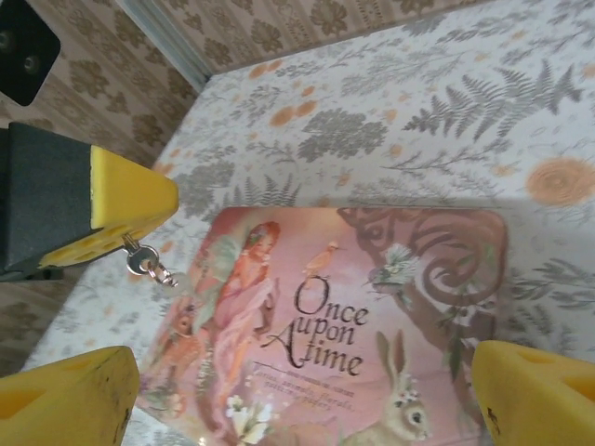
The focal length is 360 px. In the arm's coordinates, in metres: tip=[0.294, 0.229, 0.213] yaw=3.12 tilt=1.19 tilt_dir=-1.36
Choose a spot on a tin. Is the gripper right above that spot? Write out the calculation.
Tin: pixel (343, 316)
Where the gripper would land: (423, 428)
Error right in the image ≈ -0.034 m
Error up in the image ≈ 0.065 m
Image right, in the arm's axes = (cos(yaw), sin(yaw)) = (cos(3.12), sin(3.12)) = (-1.000, 0.022)
Image up, in the arm's axes = (-sin(yaw), cos(yaw)) = (-0.022, -1.000)
Move = error right · image right + error up · image up = -0.034 · (-1.000, 0.022) + 0.065 · (-0.022, -1.000) = (0.033, -0.066) m
New position = tip + move = (0.294, 0.229) + (0.033, -0.066) = (0.327, 0.163) m
Length of the move = √(0.033² + (-0.066)²) = 0.074 m
Lined up (within 0.02 m)? 0.074 ≥ 0.02, so no
